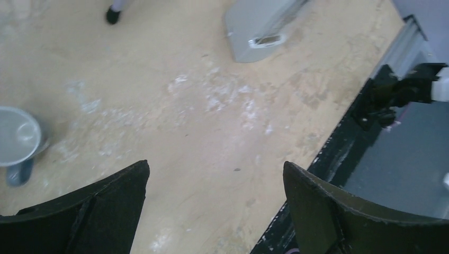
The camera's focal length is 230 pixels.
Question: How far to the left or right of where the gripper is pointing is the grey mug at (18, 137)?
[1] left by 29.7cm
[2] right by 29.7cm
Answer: 1

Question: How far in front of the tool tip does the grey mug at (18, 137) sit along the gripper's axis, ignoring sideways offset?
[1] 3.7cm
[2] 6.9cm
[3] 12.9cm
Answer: 3

